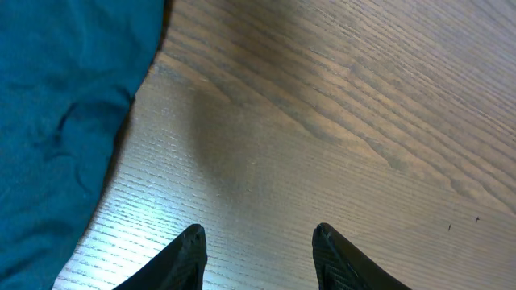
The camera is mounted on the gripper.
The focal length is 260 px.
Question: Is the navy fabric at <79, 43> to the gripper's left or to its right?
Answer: The navy fabric at <79, 43>? left.

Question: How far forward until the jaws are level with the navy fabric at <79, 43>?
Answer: Close to 103 mm.

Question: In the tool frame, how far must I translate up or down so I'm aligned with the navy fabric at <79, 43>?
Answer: Shift 58 mm up.

